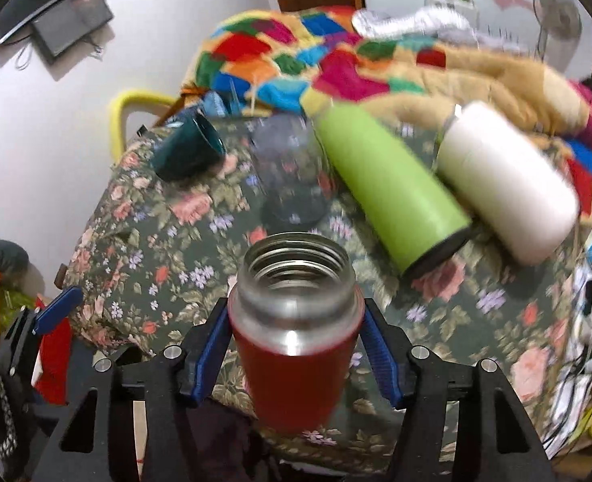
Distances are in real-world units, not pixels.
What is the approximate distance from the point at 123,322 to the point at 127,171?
373 millimetres

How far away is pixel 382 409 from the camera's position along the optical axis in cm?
15.3

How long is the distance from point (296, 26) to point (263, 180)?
81.8 cm

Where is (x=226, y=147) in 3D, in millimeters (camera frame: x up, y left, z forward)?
(133, 99, 328)

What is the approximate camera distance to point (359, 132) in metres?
0.196

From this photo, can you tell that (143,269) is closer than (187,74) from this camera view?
Yes

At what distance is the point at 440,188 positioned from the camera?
158 mm

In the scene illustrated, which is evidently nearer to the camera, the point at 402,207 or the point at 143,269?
the point at 402,207

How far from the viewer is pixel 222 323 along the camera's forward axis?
94mm

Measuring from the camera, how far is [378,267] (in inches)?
8.04

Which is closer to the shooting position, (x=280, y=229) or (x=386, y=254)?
(x=386, y=254)

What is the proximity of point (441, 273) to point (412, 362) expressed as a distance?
0.148 m

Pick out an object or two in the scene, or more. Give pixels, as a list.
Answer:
- red cup (292, 362)

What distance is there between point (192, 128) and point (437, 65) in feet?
2.010

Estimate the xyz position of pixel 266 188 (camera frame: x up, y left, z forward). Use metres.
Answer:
(0.047, 0.026, 0.216)

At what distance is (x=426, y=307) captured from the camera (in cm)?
17.9

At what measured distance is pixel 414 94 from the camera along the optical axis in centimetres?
40.1

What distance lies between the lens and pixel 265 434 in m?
0.293
